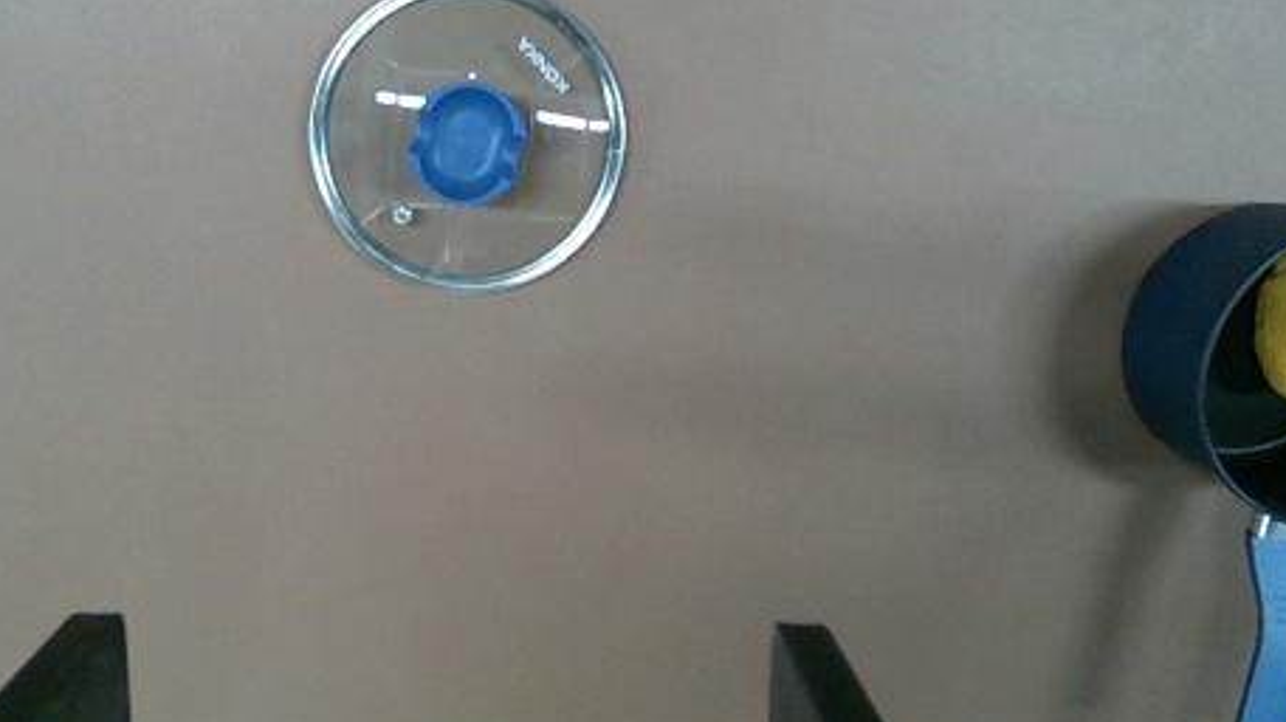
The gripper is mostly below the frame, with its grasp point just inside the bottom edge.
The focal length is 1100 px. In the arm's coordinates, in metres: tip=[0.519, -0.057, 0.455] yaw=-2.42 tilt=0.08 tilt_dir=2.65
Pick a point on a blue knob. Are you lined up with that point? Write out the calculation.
Blue knob: pixel (469, 142)
Spot straight below the gripper: (479, 255)
Error right in the picture: about -0.003 m
Error up in the picture: about 0.065 m
Picture right, in the arm's axes = (cos(yaw), sin(yaw)) = (cos(-2.42), sin(-2.42)) = (-0.751, -0.661)
Picture up, in the arm's axes = (-sin(yaw), cos(yaw)) = (0.661, -0.751)
Move = error right * picture right + error up * picture up = -0.003 * (-0.751, -0.661) + 0.065 * (0.661, -0.751) = (0.045, -0.047) m
Target = tip + move = (0.519, -0.057) + (0.045, -0.047) = (0.564, -0.104) m
Distance to move = sqrt(0.045^2 + (-0.047)^2) = 0.065 m
Lined up (within 0.02 m)? 0.065 >= 0.02, so no
